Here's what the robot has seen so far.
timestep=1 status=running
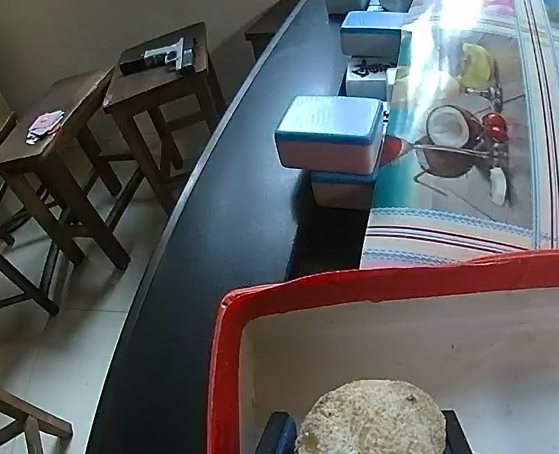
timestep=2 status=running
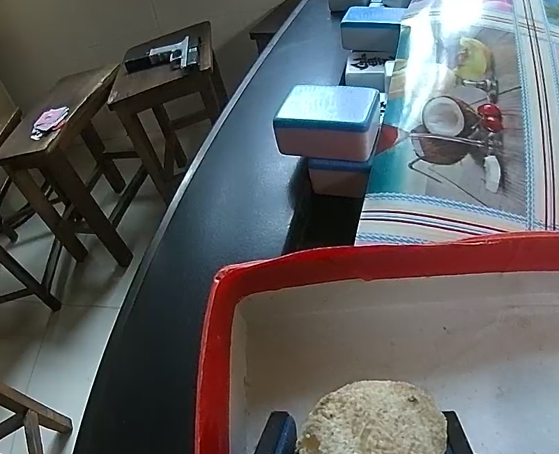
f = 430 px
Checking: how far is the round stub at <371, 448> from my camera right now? 88mm.
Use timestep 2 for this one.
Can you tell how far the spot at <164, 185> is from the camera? 1239mm.
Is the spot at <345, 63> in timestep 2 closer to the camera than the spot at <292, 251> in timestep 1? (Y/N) N.
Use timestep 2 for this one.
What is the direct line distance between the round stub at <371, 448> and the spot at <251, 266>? 60mm.
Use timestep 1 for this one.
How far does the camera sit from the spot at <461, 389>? 121mm.
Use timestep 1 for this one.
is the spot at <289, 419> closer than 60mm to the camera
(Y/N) N.
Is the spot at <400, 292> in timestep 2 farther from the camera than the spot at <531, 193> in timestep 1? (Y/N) N.
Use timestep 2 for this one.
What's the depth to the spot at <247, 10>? 1231mm.
